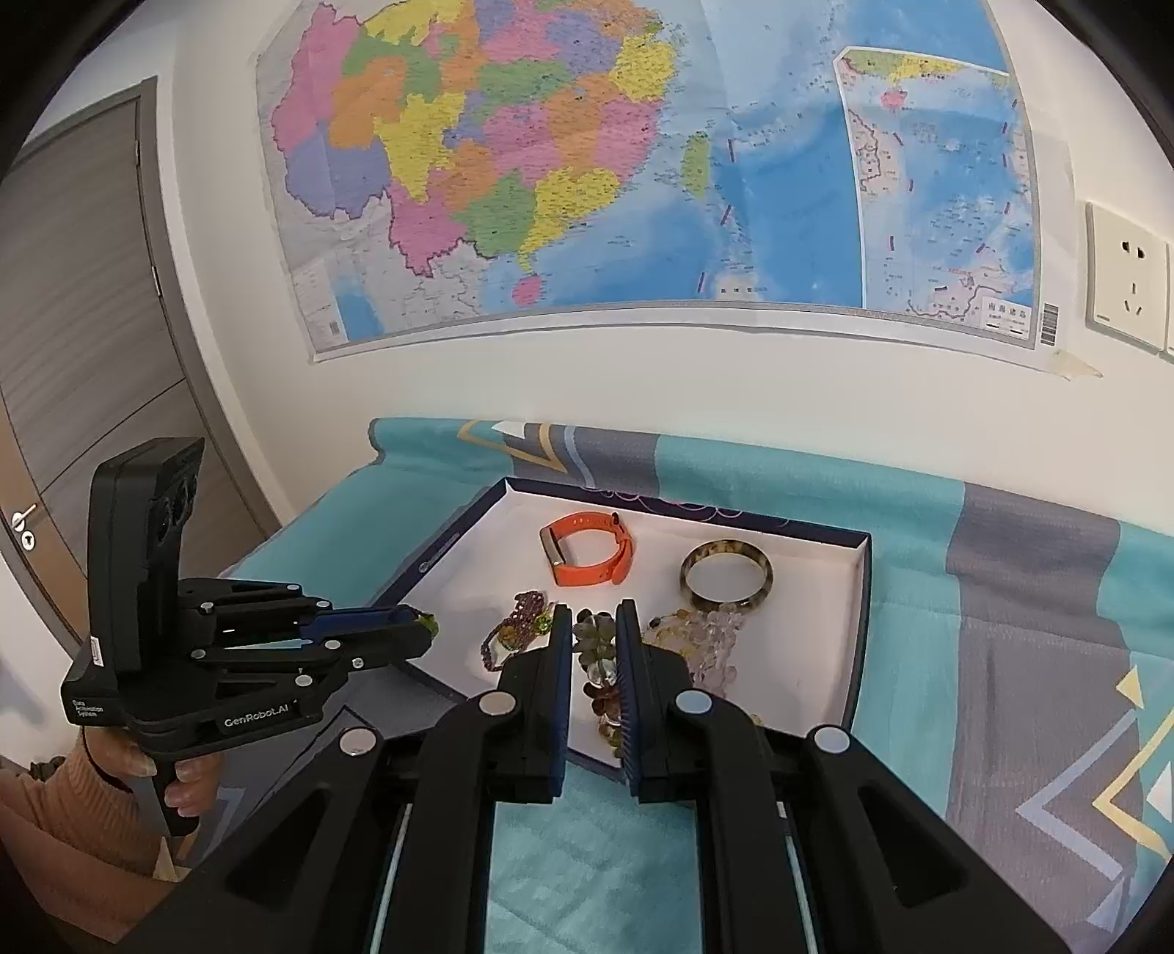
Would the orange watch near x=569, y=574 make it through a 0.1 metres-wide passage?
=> yes
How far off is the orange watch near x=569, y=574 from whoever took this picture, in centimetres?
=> 29.7 centimetres
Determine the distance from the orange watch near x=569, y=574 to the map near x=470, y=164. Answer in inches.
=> 14.3 inches
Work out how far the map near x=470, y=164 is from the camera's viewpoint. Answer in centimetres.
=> 30.6 centimetres
